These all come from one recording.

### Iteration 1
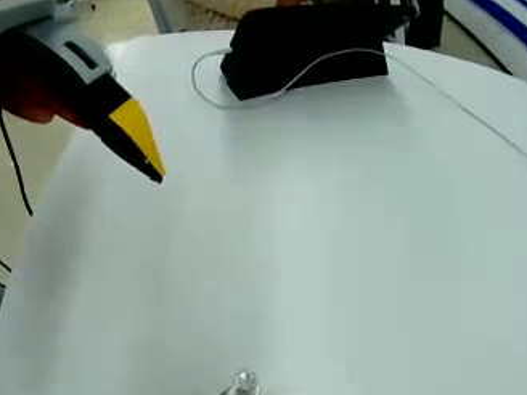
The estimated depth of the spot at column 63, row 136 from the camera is 154.1 centimetres.

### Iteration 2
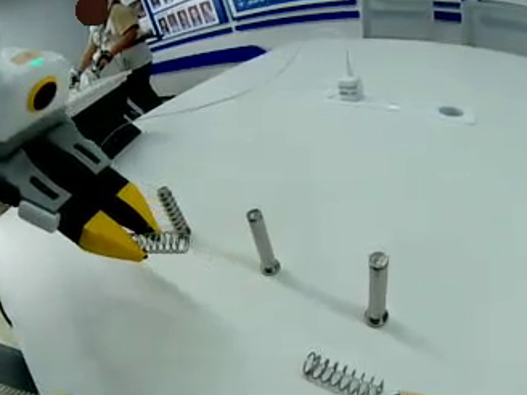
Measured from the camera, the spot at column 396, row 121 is 45.5 centimetres away.
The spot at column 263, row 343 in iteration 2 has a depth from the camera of 21.9 centimetres.
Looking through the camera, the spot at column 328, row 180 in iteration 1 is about 30.9 centimetres away.
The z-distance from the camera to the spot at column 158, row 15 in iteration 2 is 323.3 centimetres.
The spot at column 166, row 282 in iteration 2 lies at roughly 29.3 centimetres from the camera.
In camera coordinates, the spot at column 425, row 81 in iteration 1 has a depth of 45.0 centimetres.
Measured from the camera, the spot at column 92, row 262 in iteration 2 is 34.7 centimetres away.
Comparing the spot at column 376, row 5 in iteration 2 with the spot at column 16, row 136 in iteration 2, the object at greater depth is the spot at column 376, row 5 in iteration 2.
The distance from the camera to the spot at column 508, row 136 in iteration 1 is 38.6 centimetres.
